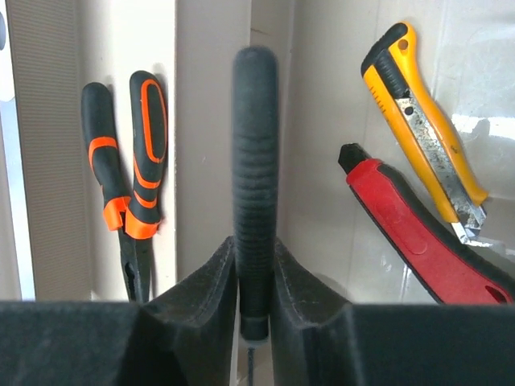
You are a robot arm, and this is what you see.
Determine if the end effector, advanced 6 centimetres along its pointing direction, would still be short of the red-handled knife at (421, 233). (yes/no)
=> No
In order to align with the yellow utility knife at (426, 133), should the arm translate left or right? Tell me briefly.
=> Confirmed: right.
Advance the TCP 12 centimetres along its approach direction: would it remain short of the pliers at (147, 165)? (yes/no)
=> No
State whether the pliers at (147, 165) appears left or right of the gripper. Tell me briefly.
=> Left!
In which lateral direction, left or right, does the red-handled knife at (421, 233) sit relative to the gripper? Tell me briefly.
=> It's right for the red-handled knife at (421, 233).
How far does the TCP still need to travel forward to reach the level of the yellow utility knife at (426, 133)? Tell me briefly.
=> It's 8.4 centimetres.
